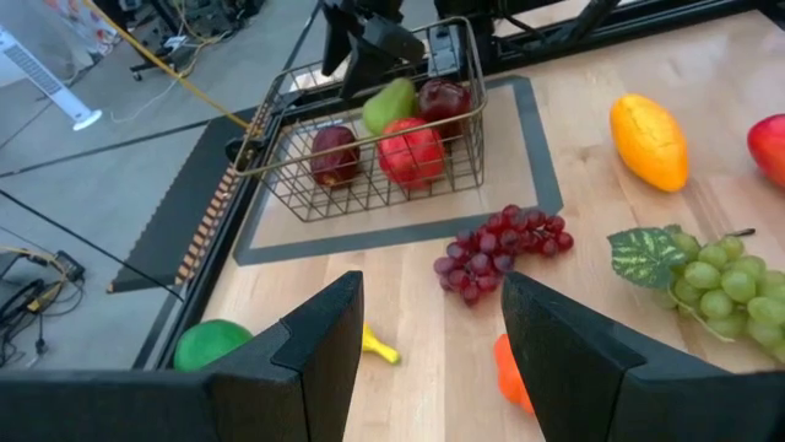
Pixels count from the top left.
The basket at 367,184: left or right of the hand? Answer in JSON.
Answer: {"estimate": "left"}
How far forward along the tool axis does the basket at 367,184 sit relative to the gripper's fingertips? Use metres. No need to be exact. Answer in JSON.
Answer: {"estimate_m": 0.43}
